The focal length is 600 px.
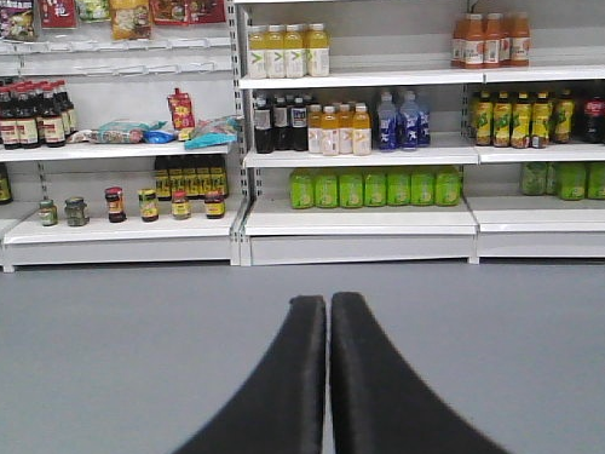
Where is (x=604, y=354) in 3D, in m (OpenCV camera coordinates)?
(0.857, 0.360, 1.713)

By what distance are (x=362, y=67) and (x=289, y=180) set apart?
1.787 feet

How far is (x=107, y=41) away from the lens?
2.44 metres

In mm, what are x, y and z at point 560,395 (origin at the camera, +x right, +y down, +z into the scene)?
(665, 432, 1562)

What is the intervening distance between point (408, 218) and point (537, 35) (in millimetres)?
883

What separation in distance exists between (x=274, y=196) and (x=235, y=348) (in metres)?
0.90

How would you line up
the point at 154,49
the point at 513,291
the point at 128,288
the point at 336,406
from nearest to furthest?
the point at 336,406, the point at 513,291, the point at 128,288, the point at 154,49

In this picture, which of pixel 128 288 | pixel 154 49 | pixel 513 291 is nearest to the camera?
pixel 513 291

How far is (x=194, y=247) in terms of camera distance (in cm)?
233.7

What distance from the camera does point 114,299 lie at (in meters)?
2.17

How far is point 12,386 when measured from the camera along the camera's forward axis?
173.5 centimetres

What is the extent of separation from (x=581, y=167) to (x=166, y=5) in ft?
5.74

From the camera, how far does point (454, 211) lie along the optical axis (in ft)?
7.66

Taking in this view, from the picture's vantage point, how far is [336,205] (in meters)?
2.44

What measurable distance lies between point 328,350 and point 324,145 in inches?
84.21

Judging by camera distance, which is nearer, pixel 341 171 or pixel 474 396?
pixel 474 396

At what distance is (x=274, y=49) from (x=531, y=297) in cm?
123.3

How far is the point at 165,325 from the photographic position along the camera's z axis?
1.99m

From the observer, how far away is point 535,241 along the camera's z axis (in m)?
2.20

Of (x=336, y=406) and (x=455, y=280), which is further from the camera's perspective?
(x=455, y=280)

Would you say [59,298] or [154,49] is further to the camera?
[154,49]

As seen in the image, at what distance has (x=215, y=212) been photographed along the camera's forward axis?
2377mm

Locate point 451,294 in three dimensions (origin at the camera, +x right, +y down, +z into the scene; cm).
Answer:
(51.1, 23.2, 205.9)
